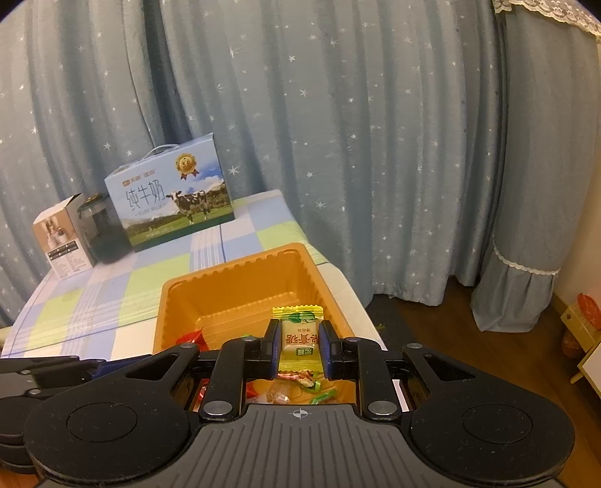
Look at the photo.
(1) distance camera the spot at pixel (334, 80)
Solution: roughly 71.6 centimeters
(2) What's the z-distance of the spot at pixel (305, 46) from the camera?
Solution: roughly 62.7 centimeters
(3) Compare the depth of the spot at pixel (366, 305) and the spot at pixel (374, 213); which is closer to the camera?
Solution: the spot at pixel (374, 213)
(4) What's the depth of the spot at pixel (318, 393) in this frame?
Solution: roughly 27.4 centimeters
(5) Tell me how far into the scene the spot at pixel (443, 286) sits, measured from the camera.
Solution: roughly 119.5 centimeters
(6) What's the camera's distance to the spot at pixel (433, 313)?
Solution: roughly 124.9 centimeters
